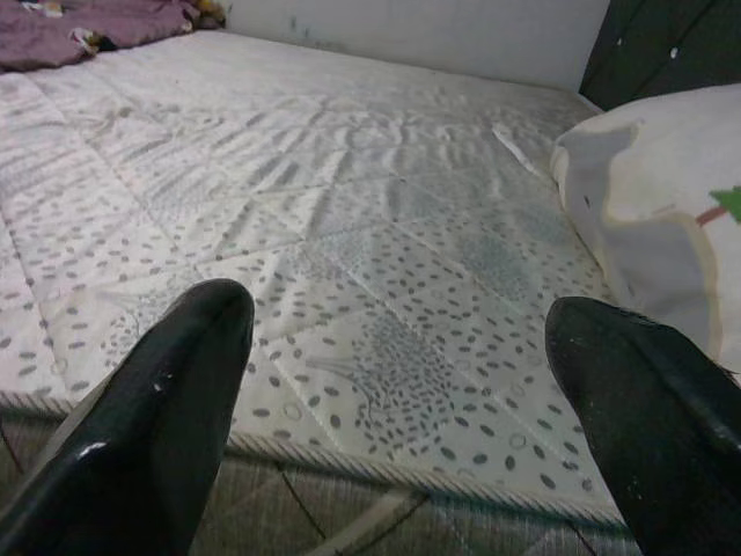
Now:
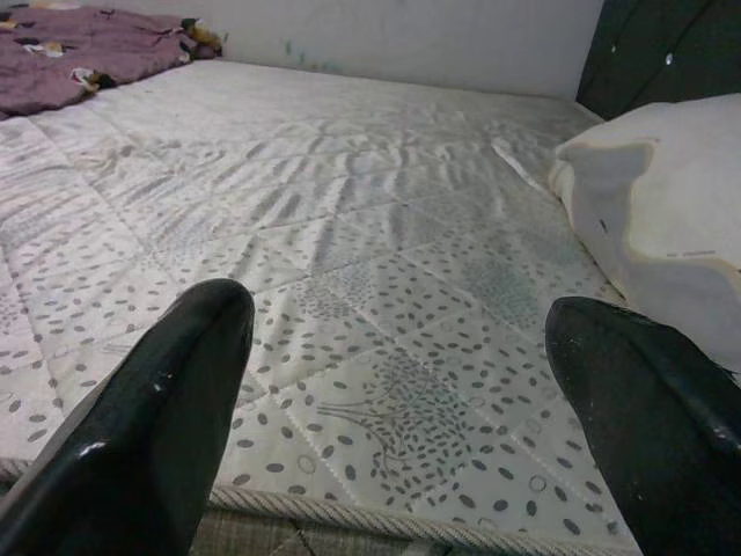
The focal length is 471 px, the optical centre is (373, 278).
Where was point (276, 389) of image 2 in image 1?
[265, 342]
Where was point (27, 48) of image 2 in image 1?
[25, 5]
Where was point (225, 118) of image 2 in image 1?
[226, 88]
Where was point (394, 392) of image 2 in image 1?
[382, 350]
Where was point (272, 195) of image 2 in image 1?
[270, 162]
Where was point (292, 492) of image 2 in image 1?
[277, 436]
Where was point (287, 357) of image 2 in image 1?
[278, 313]
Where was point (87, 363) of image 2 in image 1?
[78, 307]
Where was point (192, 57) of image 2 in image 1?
[195, 26]
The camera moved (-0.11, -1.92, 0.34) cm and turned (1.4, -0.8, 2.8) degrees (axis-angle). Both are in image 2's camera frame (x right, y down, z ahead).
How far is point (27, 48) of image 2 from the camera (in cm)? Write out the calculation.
Same point in image 1: (25, 5)
Lens distortion: small
Without the rotation = (25, 5) rotated by (-1.4, 0.8, -2.8) degrees = (27, 39)
Shift in y = 39 - 48 = -9 px, too small to triangulate
Depth by eye ~ 110.0 cm
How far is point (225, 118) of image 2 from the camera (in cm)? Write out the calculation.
Same point in image 1: (226, 88)
Lens distortion: small
Without the rotation = (226, 88) rotated by (-1.4, 0.8, -2.8) degrees = (226, 109)
Shift in y = 109 - 118 = -9 px, too small to triangulate
Depth by eye ~ 84.2 cm
